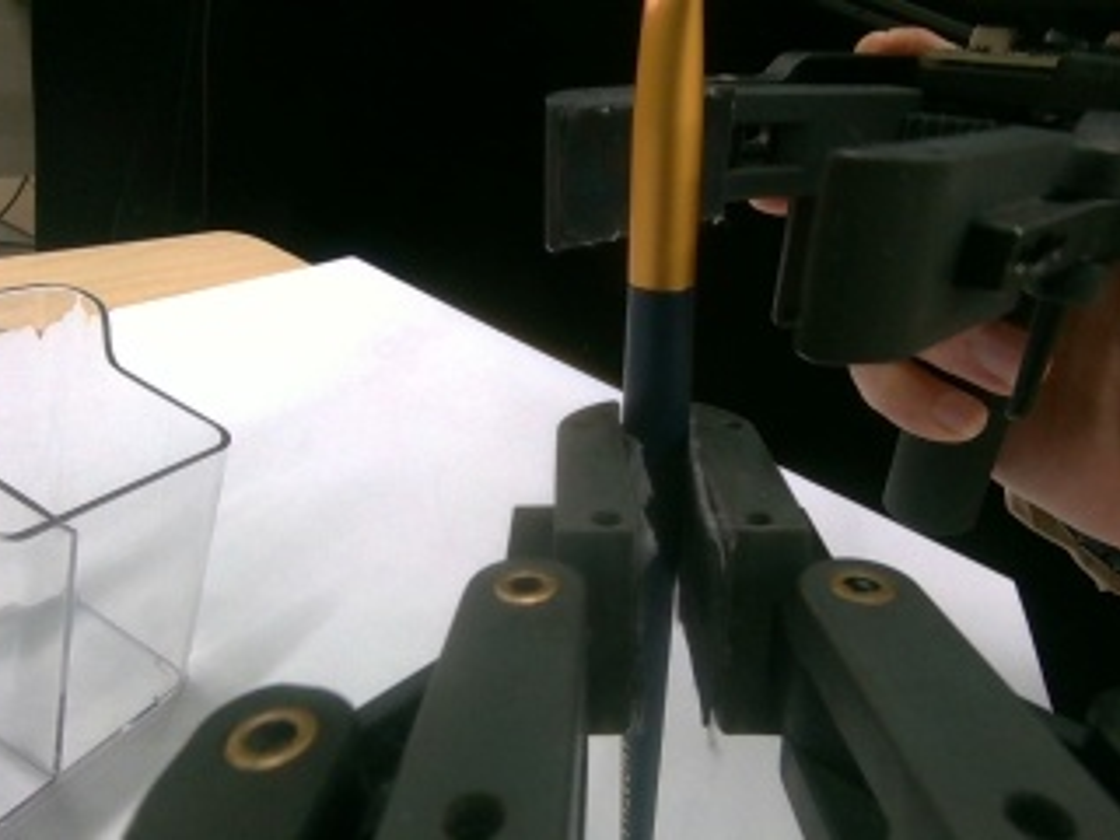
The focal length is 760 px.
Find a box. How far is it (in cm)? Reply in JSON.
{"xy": [50, 481], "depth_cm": 20.9}
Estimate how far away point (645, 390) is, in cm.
8.2
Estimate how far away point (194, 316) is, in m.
0.40
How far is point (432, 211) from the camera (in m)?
1.02
